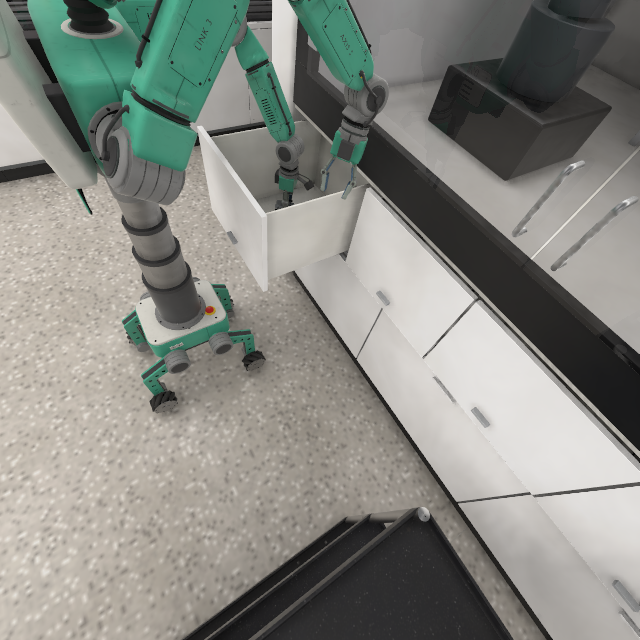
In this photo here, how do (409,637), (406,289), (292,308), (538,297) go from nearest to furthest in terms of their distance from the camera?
1. (409,637)
2. (538,297)
3. (406,289)
4. (292,308)

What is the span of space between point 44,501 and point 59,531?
0.135m

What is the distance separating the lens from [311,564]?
2.875 ft

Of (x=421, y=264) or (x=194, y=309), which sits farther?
(x=194, y=309)

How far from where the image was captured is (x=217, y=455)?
1.443 m

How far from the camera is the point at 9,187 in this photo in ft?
6.966

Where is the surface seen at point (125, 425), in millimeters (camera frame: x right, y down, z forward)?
(-867, 471, 1460)

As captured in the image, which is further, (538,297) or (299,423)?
(299,423)

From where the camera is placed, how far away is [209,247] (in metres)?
2.073

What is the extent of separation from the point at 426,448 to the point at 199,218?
1.934 m

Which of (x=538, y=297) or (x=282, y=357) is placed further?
(x=282, y=357)

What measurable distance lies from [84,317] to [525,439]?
6.525ft

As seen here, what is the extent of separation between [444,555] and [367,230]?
0.879 metres

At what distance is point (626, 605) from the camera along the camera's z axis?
784 millimetres

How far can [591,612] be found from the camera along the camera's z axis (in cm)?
91.5

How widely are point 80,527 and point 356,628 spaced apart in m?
1.227

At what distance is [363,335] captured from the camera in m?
1.431

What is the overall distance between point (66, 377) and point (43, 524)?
0.603m

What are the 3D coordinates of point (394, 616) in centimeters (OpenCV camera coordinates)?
(13.0, 51.7, 57.0)

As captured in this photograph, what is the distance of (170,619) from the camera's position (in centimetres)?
114.7

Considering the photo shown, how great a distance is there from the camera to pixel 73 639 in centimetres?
109.1

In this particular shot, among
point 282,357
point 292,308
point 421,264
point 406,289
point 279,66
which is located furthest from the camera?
point 292,308

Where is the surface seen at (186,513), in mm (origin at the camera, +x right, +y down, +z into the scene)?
(-537, 778, 1316)
